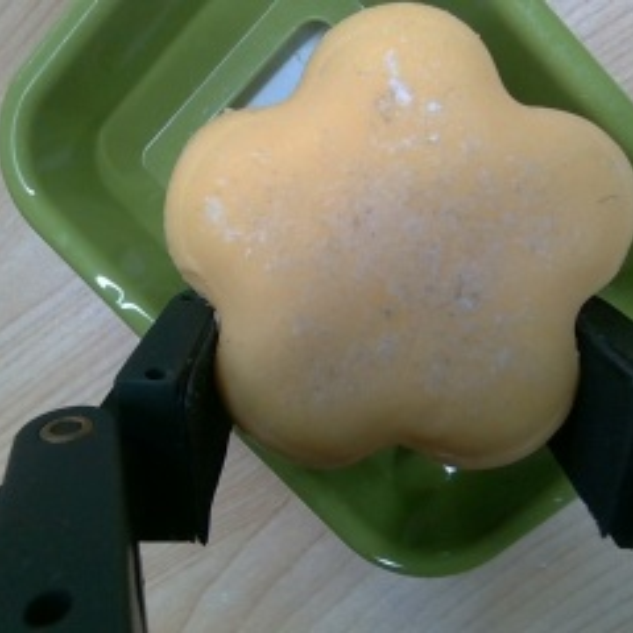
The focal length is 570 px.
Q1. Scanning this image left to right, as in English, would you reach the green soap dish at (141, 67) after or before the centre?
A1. before

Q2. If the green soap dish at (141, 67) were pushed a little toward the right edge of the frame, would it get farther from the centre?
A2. no

